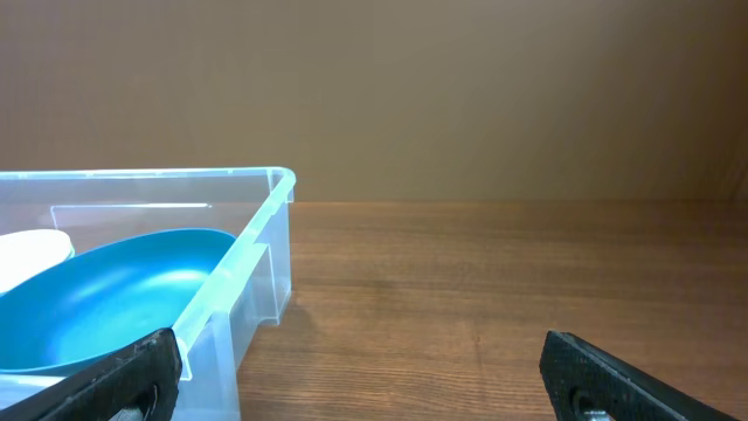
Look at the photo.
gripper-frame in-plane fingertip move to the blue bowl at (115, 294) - 25.7 cm to the left / 16.2 cm down
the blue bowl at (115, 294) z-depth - 37.5 cm
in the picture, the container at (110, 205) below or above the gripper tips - above
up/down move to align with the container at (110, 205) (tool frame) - 9.9 cm down
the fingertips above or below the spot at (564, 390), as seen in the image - above
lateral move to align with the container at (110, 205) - 29.2 cm to the left
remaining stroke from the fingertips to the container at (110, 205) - 30.8 cm
